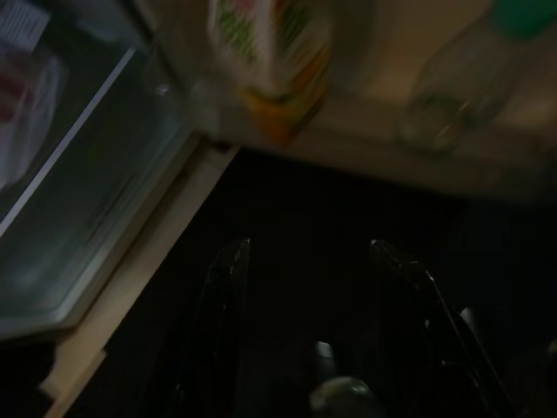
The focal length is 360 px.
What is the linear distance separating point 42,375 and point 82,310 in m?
0.15

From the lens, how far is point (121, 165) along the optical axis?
514mm

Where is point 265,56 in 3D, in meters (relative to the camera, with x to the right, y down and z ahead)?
(-0.009, -0.086, 0.199)

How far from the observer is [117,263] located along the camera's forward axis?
2.061 feet

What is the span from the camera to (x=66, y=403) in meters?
0.61

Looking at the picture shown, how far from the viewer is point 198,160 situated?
0.66 meters

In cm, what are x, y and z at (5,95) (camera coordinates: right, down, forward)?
(-28.3, -11.6, 36.1)

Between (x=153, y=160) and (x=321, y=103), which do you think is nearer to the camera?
(x=321, y=103)

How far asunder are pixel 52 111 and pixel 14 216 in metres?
0.12

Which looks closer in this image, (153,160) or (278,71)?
(278,71)

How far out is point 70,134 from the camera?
1.312ft

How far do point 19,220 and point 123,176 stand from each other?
6.30 inches

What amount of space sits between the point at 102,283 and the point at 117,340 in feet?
0.34

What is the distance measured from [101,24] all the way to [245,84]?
266 millimetres

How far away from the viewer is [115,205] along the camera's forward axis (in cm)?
55.5

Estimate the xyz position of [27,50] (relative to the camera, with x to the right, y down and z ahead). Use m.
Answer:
(-0.262, -0.163, 0.363)

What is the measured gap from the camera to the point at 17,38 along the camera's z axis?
35.5cm

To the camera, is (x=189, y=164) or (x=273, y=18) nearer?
(x=273, y=18)

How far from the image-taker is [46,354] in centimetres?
62.5

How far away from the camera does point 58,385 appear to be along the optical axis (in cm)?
61.7

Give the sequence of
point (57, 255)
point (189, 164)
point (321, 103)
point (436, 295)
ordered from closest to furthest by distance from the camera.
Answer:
point (436, 295)
point (321, 103)
point (57, 255)
point (189, 164)

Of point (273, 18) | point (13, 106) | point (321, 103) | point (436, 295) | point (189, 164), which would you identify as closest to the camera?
point (436, 295)

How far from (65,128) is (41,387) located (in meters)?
0.49
